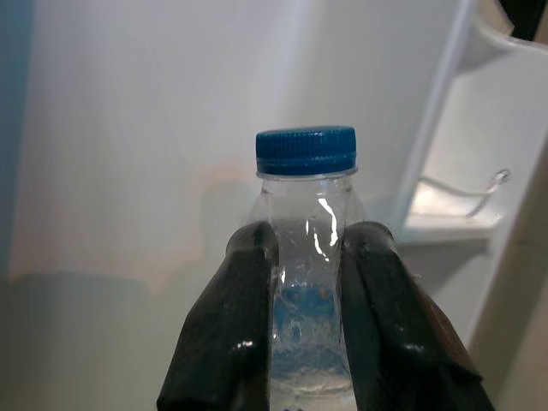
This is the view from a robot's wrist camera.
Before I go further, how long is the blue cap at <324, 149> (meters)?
0.027
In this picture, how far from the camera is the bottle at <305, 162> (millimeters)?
89
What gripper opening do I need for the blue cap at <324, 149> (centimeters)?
1.2
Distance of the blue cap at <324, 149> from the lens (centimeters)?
8.8
